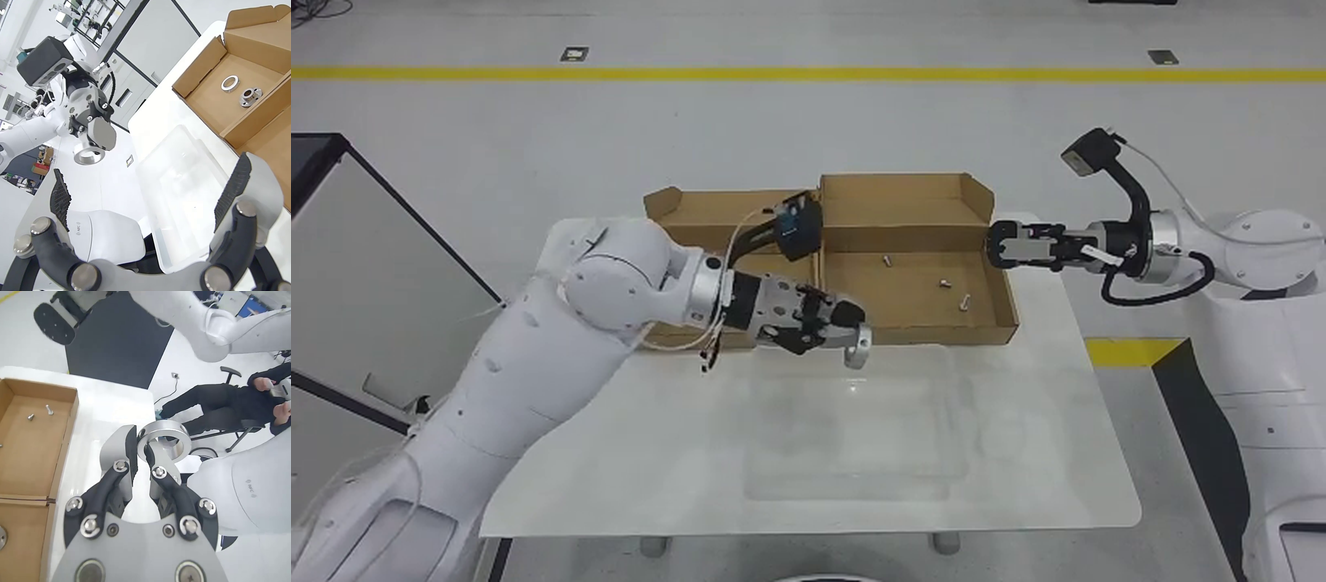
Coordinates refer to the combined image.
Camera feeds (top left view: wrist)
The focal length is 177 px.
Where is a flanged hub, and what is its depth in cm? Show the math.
Position in the image: (250, 96)
Opposite edges: (240, 104), (258, 88)
Size in pixels = sqrt((258 - 240)^2 + (104 - 88)^2) = 24 px
Actual size: about 5.8 cm
Distance from the camera = focal length * actual size / size in pixels = 177 * 5.8 / 24 = 42.8 cm
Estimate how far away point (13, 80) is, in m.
5.113
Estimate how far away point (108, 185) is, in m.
2.446
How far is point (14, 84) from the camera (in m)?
5.157
